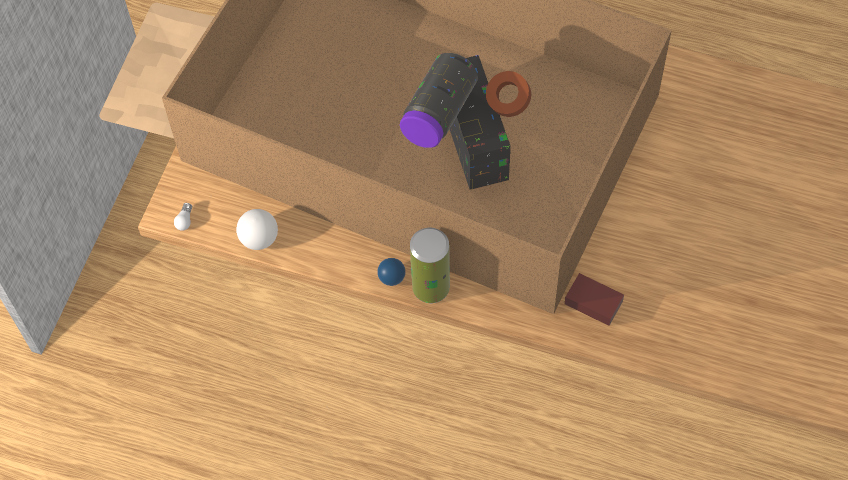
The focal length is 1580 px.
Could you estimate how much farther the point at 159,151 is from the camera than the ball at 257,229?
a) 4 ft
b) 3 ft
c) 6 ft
b

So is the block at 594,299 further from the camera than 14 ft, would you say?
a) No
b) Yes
a

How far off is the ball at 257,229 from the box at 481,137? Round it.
1 ft

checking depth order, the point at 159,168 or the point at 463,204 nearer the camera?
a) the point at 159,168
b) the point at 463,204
b

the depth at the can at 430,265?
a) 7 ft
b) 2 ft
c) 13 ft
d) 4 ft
a

